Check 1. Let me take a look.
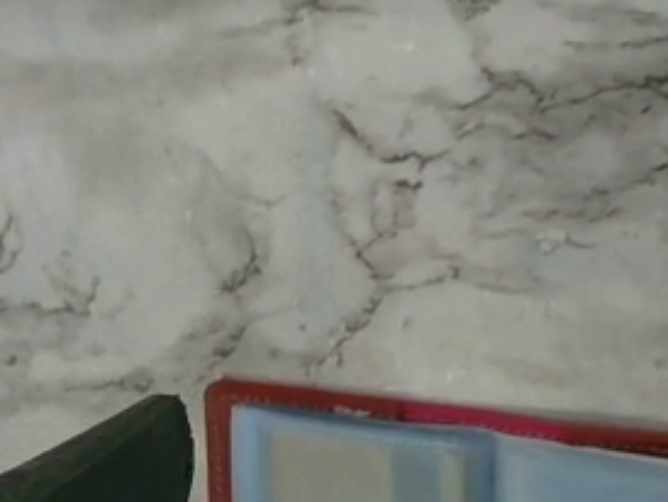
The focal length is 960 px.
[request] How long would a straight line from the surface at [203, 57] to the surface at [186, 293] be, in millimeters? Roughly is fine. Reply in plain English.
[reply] They're about 63 mm apart.
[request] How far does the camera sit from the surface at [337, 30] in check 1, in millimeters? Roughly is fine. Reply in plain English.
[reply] Estimated at 235 mm.
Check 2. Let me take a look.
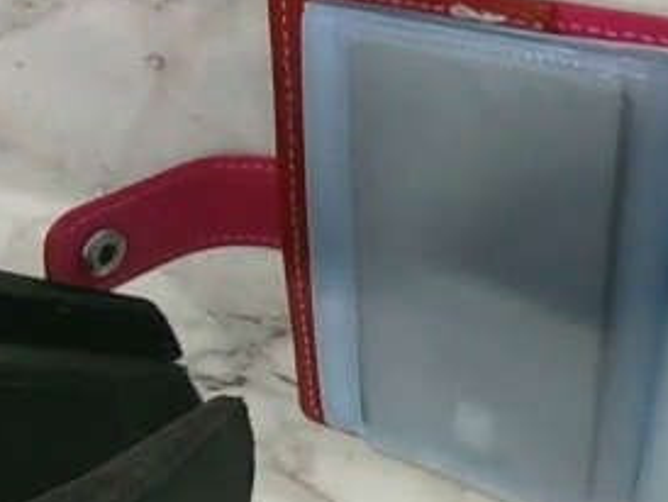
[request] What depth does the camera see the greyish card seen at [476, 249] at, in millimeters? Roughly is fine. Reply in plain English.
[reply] Its depth is about 172 mm.
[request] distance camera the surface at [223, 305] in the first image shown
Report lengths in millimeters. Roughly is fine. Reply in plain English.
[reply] About 265 mm from the camera.
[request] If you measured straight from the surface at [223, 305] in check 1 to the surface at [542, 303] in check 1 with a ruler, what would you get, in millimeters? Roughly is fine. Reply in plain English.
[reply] Roughly 88 mm in a straight line.
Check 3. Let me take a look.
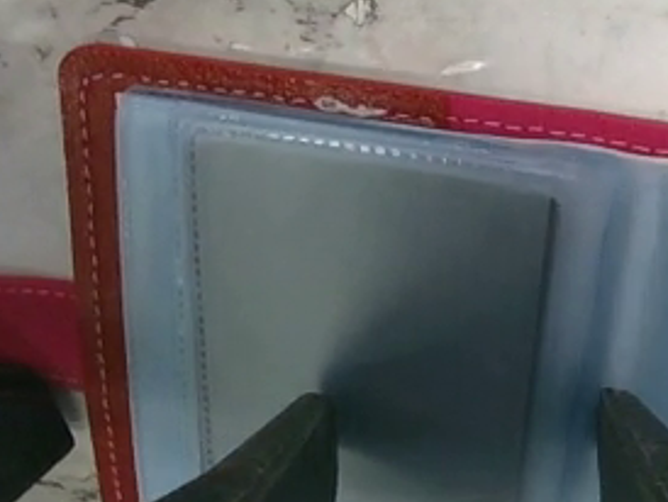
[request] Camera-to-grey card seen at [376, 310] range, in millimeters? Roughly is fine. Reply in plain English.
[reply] That's 143 mm.
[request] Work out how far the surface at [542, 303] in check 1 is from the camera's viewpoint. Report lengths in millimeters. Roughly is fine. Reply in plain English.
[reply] That's 224 mm.
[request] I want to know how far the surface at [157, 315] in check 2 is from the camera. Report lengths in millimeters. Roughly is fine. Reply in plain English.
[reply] I'd say 193 mm.
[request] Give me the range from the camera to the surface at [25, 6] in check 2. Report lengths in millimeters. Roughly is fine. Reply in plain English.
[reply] It's 234 mm away.
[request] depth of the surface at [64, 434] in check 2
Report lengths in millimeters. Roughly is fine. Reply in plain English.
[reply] Somewhere near 168 mm.
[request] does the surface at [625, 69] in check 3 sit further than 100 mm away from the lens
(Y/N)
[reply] Y
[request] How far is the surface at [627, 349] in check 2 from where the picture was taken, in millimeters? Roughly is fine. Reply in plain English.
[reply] Roughly 161 mm from the viewpoint.
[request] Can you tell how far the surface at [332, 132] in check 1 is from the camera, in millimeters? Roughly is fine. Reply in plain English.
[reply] Looks like 241 mm.
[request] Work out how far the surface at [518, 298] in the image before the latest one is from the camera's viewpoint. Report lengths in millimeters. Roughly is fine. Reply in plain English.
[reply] 170 mm.
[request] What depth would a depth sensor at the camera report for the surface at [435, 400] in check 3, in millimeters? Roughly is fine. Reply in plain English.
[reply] Estimated at 145 mm.
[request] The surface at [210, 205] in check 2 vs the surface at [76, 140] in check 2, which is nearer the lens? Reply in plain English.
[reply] The surface at [210, 205] in check 2 sits closer.
